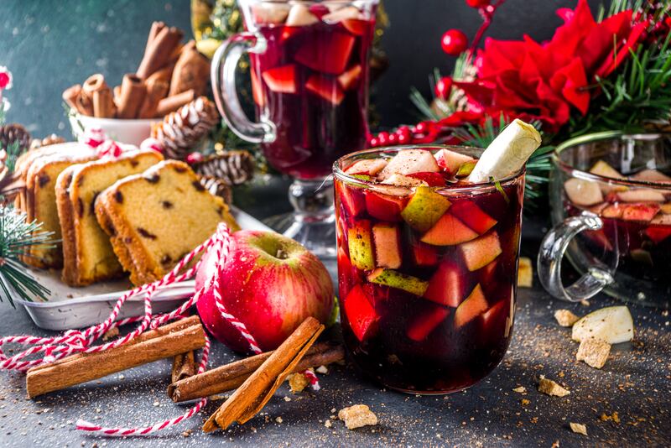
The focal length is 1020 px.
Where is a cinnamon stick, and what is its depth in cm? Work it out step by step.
Location: (117, 356)
Opposite edges: (26, 385), (202, 330)
Apparent size = √((202 − 26)² + (385 − 330)²) = 184 px
Real size ≈ 8.4 cm
Depth = focal length × real size / apparent size = 1020 × 8.4 / 184 = 46.6 cm
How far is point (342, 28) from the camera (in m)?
0.577
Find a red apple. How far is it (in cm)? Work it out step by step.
Location: (264, 289)
Opposite edges: (197, 304), (328, 274)
Apparent size = √((328 − 197)² + (304 − 274)²) = 134 px
Real size ≈ 6.3 cm
Depth = focal length × real size / apparent size = 1020 × 6.3 / 134 = 48.0 cm
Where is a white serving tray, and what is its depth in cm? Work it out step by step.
Location: (106, 295)
Opposite edges: (33, 318), (267, 230)
Apparent size = √((267 − 33)² + (318 − 230)²) = 250 px
Real size ≈ 12.4 cm
Depth = focal length × real size / apparent size = 1020 × 12.4 / 250 = 50.6 cm
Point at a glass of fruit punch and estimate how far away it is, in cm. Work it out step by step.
Location: (427, 263)
Opposite edges: (427, 147), (427, 391)
Apparent size = 391 − 147 = 244 px
Real size ≈ 10.3 cm
Depth = focal length × real size / apparent size = 1020 × 10.3 / 244 = 43.1 cm
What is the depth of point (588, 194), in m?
0.524
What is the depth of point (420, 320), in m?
0.432
